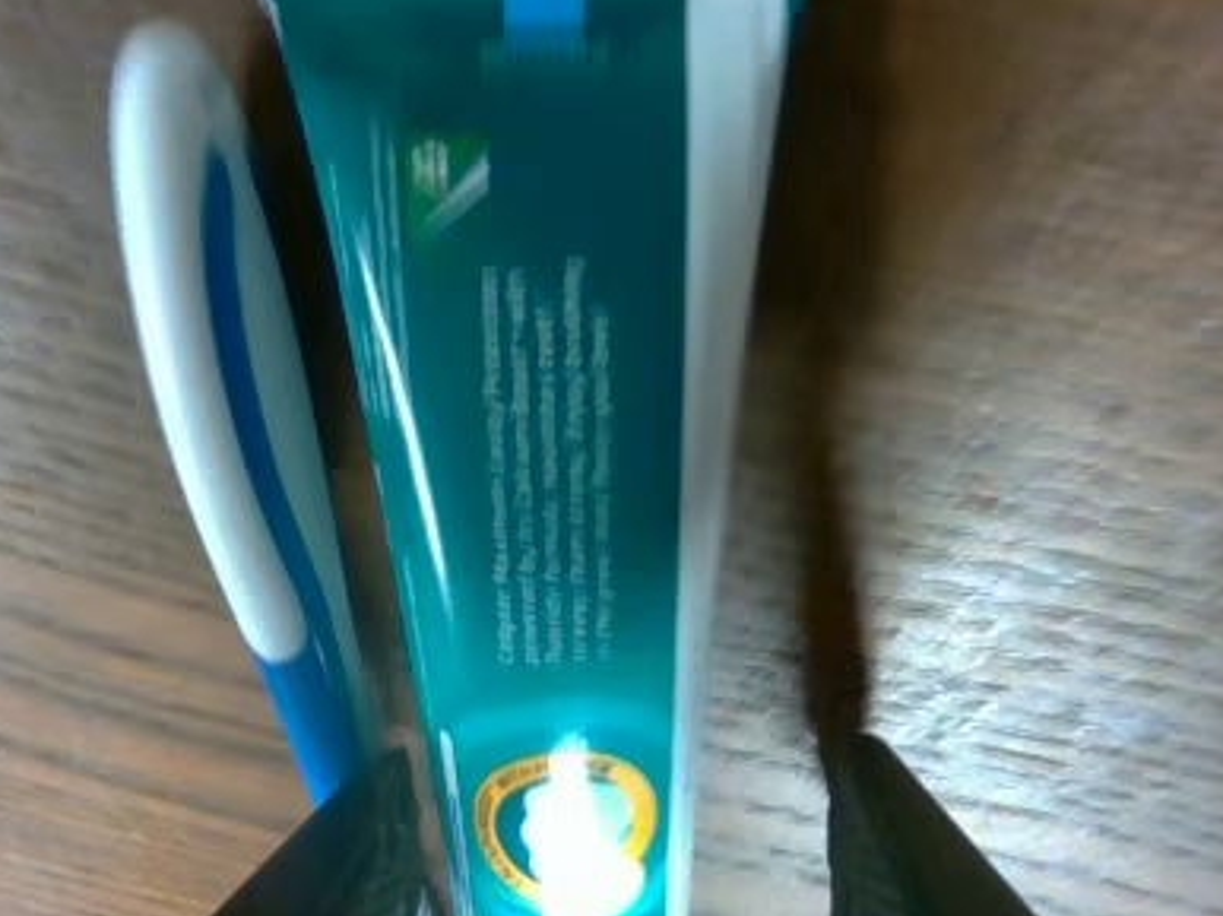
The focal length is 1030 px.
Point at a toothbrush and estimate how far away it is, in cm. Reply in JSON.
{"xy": [217, 324], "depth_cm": 7.7}
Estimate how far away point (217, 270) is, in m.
0.076
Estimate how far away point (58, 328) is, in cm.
8.9
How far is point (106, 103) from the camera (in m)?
0.079
